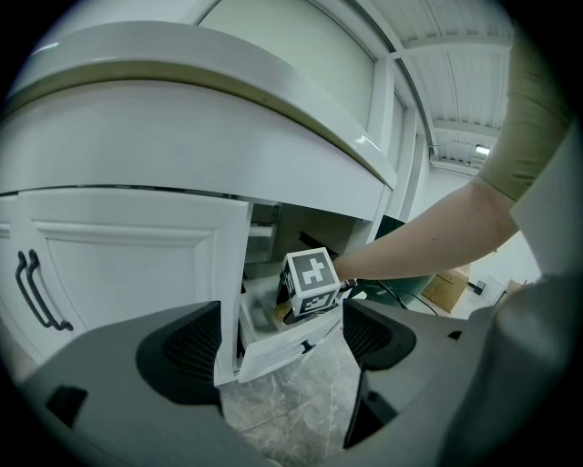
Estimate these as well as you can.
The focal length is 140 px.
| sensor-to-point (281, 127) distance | 115 millimeters |
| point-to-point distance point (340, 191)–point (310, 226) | 280 millimeters |
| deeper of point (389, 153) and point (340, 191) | point (389, 153) |
